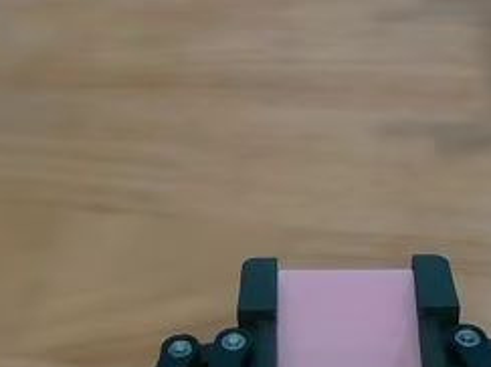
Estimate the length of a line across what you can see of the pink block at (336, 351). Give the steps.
Real size ≈ 2.8 cm
Endpoints: (277, 351), (419, 351)
Size in pixels = 419 − 277 = 142 px
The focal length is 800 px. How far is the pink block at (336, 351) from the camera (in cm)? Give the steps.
Distance from the camera = focal length × real size ÷ size in pixels = 800 × 2.8 ÷ 142 = 15.8 cm
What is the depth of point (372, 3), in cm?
46.8
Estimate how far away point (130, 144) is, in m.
0.400
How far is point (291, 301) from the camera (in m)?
0.164
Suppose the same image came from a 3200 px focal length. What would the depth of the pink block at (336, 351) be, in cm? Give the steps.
Distance from the camera = focal length × real size ÷ size in pixels = 3200 × 2.8 ÷ 142 = 63.1 cm
